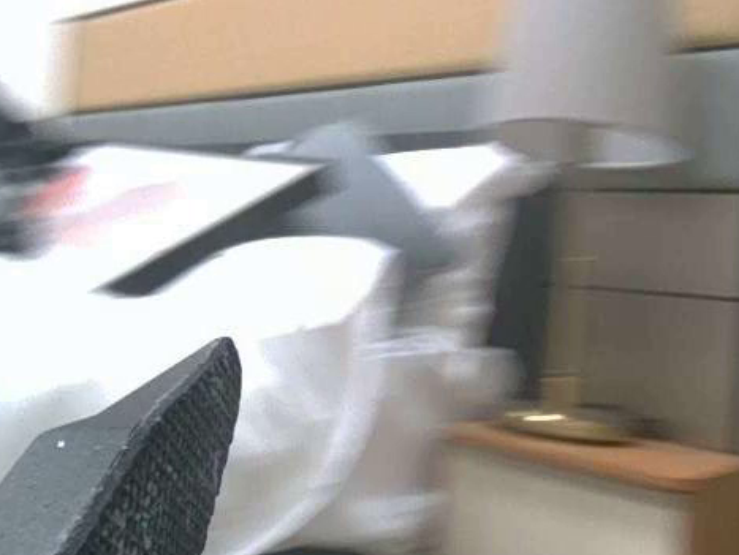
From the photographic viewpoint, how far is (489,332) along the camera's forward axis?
1.317 m

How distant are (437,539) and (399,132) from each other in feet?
2.385

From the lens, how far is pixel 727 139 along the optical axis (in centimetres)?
114.6

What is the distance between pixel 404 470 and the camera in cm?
111.3

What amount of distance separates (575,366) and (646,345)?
138mm

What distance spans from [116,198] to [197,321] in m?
0.523

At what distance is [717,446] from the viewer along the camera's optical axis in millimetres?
1138

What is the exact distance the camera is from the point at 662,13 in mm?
1091

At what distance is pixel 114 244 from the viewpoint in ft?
3.797

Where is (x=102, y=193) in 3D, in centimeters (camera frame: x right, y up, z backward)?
(-44.4, 10.4, -139.7)

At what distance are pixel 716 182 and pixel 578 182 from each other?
25.3cm

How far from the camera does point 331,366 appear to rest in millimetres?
904

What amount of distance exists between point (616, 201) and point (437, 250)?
0.349 meters

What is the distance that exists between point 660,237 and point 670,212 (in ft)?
0.114

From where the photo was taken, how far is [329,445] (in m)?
0.887

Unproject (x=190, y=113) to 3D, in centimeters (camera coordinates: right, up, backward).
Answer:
(-45.7, 32.0, -213.8)

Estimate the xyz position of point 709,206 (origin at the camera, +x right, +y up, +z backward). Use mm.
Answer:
(541, 87, -1164)

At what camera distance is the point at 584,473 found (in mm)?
966
